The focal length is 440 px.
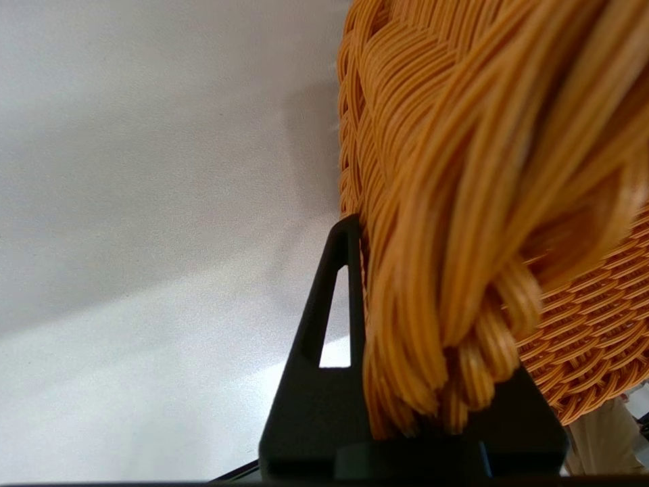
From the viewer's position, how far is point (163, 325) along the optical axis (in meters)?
0.193

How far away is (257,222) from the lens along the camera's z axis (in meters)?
0.175

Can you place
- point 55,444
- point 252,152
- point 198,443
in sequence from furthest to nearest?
1. point 198,443
2. point 55,444
3. point 252,152

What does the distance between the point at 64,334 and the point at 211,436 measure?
13.4cm

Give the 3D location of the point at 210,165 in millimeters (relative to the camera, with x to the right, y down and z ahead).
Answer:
(-38, -26, 151)

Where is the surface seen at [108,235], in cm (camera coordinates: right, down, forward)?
(-7.4, -0.3, 15.5)

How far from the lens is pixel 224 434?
0.279 metres

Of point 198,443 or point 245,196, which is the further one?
point 198,443

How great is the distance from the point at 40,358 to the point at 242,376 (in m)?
0.096

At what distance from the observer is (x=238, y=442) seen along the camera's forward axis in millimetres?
293

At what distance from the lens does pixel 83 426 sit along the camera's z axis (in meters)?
0.218

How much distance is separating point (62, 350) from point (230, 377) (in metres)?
0.084

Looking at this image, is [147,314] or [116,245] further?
[147,314]

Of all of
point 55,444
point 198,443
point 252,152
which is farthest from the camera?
point 198,443

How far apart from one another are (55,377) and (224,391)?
85mm

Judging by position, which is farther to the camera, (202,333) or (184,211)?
(202,333)

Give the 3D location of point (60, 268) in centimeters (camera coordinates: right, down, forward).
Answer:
(-9.1, 0.9, 15.6)

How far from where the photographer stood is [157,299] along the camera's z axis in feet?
0.605

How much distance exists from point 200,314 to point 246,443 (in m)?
0.148

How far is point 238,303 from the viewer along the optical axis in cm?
20.0

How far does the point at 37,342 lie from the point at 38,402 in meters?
0.037

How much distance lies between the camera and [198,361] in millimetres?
218

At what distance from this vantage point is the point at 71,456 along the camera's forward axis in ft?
0.761
